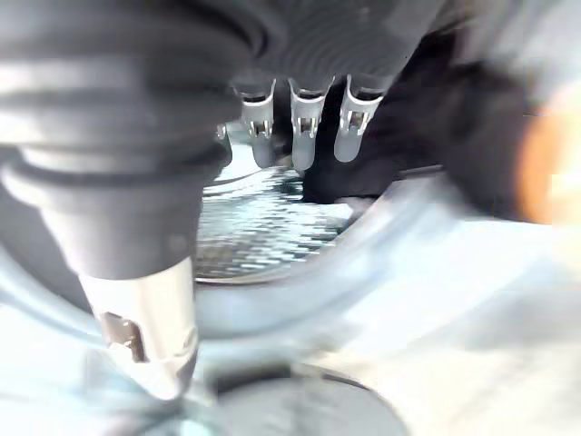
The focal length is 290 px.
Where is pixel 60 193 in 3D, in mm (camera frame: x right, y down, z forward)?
(-36, -6, 48)

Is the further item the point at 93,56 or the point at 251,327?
the point at 251,327

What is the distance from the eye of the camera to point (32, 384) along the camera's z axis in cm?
17.9

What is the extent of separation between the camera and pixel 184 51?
0.04 metres

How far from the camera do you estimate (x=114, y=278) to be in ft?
0.20

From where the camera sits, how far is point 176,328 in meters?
0.08

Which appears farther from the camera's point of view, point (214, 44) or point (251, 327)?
point (251, 327)

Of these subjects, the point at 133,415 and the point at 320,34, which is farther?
the point at 133,415

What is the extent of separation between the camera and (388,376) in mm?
294

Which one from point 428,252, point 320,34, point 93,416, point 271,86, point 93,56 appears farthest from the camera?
point 428,252

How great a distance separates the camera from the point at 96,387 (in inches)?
7.74

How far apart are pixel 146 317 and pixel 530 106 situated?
0.826 ft

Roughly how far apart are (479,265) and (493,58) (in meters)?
0.17

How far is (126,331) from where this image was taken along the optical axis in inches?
2.90

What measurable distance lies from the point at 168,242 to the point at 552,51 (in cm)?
23.3

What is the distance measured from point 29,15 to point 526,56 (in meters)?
0.23

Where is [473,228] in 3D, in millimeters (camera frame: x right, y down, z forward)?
(161, -1, 238)

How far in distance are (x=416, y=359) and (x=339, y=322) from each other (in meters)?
0.11

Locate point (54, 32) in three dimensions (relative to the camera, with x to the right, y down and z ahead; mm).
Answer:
(-29, -25, 37)

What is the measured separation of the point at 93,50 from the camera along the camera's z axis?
0.04m

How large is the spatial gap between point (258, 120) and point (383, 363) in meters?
0.26

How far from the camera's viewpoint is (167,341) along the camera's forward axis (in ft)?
0.26

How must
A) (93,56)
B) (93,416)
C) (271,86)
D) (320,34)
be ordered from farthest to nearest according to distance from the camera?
(93,416) → (271,86) → (320,34) → (93,56)
